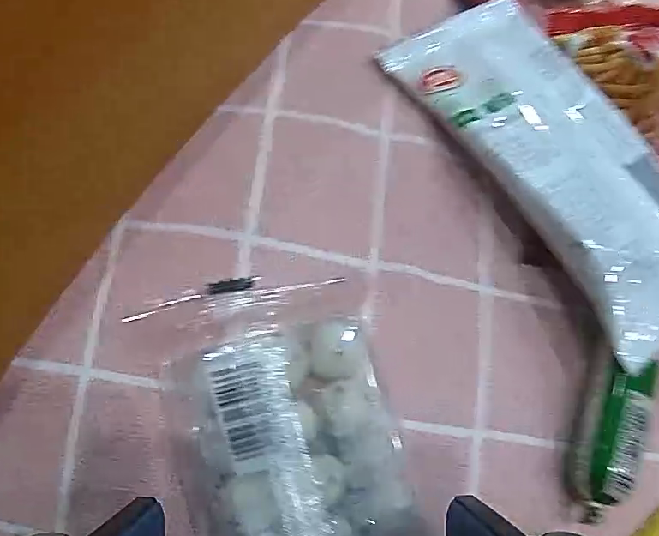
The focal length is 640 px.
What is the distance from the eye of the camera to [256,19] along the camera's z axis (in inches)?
7.17

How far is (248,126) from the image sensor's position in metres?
0.205

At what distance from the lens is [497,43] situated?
0.707ft

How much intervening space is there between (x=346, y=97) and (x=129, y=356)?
0.371 feet

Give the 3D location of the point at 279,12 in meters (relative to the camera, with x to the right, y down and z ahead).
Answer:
(-0.015, -0.084, 0.196)

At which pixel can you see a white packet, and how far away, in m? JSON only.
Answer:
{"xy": [568, 162], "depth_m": 0.191}

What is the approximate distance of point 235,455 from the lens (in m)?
0.167

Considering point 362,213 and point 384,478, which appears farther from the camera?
point 362,213

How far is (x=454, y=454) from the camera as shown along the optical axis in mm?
181

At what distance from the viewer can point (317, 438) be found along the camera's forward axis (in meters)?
0.173

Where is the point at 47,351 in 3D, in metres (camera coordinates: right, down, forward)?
(-0.080, 0.022, 0.167)

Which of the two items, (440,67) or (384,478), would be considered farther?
(440,67)

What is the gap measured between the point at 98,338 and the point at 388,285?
8.8cm

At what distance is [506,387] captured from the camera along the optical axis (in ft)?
0.629

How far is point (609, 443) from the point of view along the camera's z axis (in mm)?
170

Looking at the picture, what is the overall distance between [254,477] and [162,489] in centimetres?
2.6

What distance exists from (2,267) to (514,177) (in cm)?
14.5

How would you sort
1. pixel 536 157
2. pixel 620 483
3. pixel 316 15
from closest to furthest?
pixel 620 483, pixel 536 157, pixel 316 15
